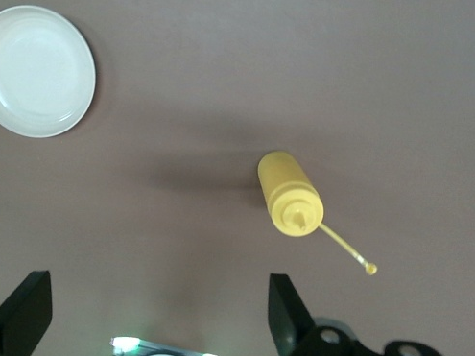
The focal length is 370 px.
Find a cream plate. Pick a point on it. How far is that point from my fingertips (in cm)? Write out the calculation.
Where the fingertips would meet: at (163, 282), depth ≈ 16.4 cm
Cream plate: at (33, 69), depth ≈ 58.6 cm
Ahead = object depth − fingertip depth = 58.6 − 16.4 = 42.2 cm
Right of the fingertips ≈ -23.4 cm
Down from the fingertips ≈ -18.3 cm
Distance = √(ahead² + right² + down²) = √(42.2² + (-23.4)² + (-18.3)²) = 51.6 cm
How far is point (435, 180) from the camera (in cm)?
57.9
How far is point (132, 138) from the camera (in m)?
0.61
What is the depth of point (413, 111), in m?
0.56
